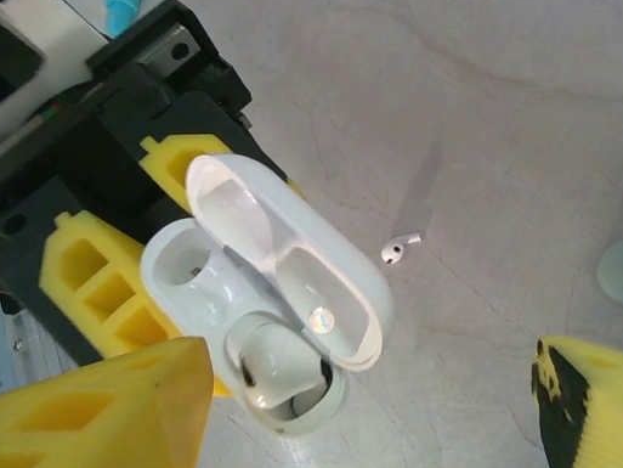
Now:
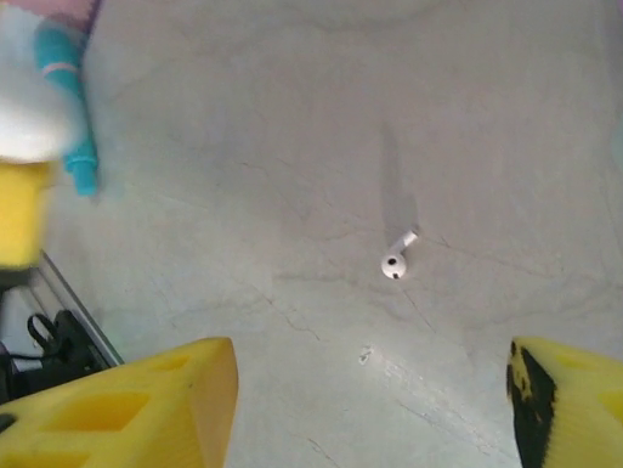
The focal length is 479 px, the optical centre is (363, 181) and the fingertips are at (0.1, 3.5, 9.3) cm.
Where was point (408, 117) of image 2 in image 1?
[459, 151]
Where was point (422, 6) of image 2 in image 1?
[511, 77]
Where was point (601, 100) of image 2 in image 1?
[604, 221]
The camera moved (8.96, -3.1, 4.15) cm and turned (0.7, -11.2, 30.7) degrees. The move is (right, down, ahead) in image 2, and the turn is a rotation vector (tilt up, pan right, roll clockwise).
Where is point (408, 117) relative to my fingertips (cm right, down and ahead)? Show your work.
Same point in image 1: (459, 151)
Lens distortion: small
Without the rotation = (459, 151) rotated by (-0.7, 11.2, -30.7) degrees = (527, 82)
Disparity in x = 527 − 408 = 119 px
Pixels from centre = 527 − 363 = 164 px
Depth = (focal length × move right − pixels from centre × move ahead) ÷ disparity = (479 × 8.96 − 164 × 4.15) ÷ 119 = (4291.84 − 680.6) ÷ 119 = 3611.24 ÷ 119 = 30.3 cm
Right of the camera = (x − centre x) × depth ÷ focal length = (408 − 363) × 30.3 ÷ 479 = 2.8 cm
Down from the camera = (y − centre y) × depth ÷ focal length = (117 − 181) × 30.3 ÷ 479 = -4.0 cm
Offset = (right, down, depth) − fingertips = (2.8, -4.0, 30.3) − (0.1, 3.5, 9.3) = (2.7, -7.5, 21.0) cm
Between the fingers? no
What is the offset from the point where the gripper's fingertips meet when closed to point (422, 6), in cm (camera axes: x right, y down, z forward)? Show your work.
Same point in image 1: (511, 77)
Lens distortion: small
Without the rotation = (511, 77) rotated by (-0.7, 11.2, -30.7) degrees = (536, -15)
Disparity in x = 536 − 422 = 114 px
Pixels from centre = 536 − 363 = 173 px
Depth = (focal length × move right − pixels from centre × move ahead) ÷ disparity = (479 × 8.96 − 173 × 4.15) ÷ 114 = (4291.84 − 717.95) ÷ 114 = 3573.89 ÷ 114 = 31.3 cm
Right of the camera = (x − centre x) × depth ÷ focal length = (422 − 363) × 31.3 ÷ 479 = 3.9 cm
Down from the camera = (y − centre y) × depth ÷ focal length = (6 − 181) × 31.3 ÷ 479 = -11.4 cm
Offset = (right, down, depth) − fingertips = (3.9, -11.4, 31.3) − (0.1, 3.5, 9.3) = (3.8, -14.9, 22.0) cm
Between the fingers? no
